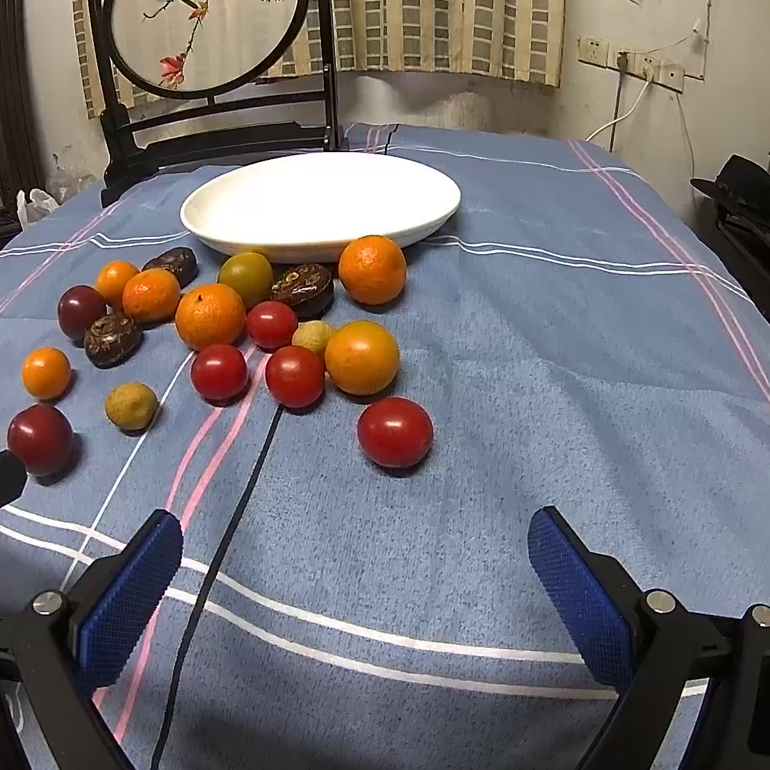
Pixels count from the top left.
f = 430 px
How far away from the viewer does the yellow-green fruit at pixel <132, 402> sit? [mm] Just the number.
199
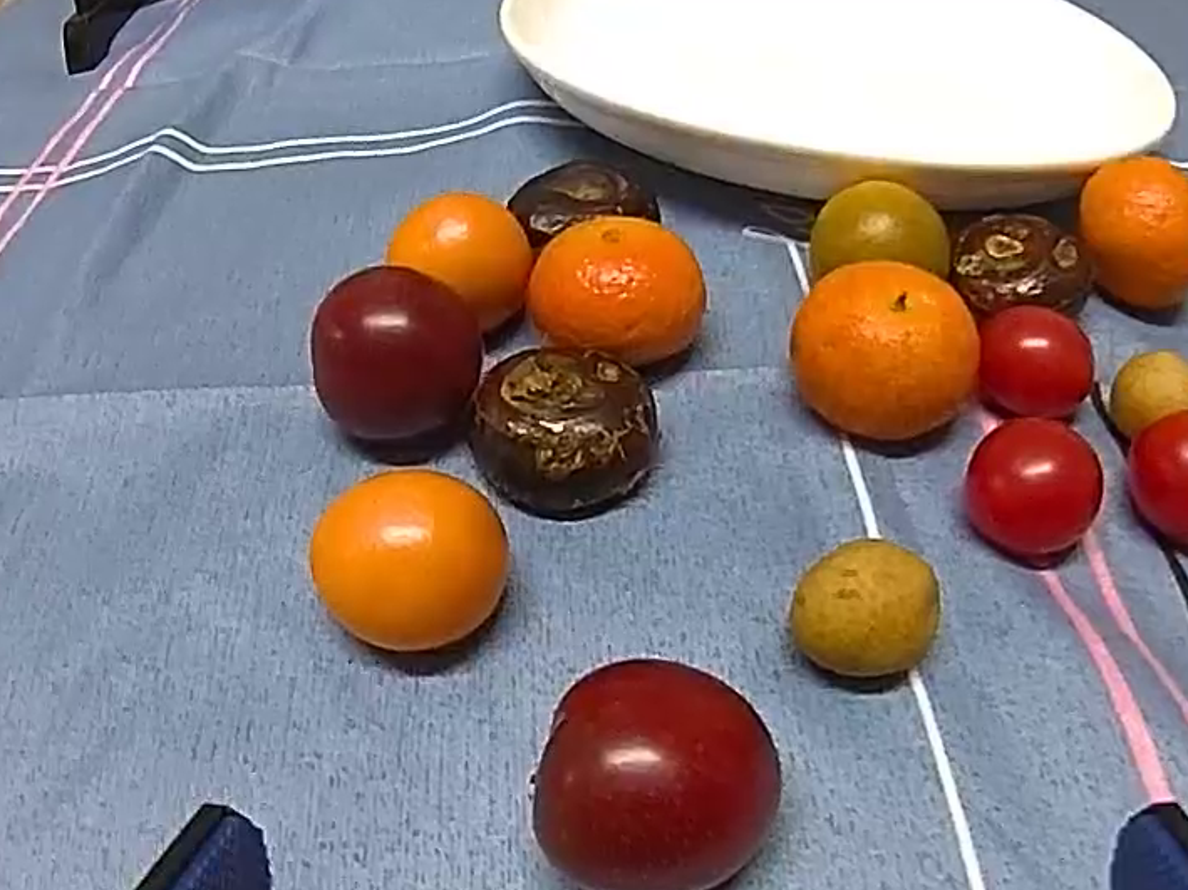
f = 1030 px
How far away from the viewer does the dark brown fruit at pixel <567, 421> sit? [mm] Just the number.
218
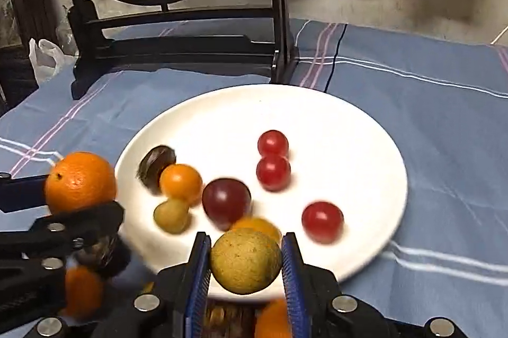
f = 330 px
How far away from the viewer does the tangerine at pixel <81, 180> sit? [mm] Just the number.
150
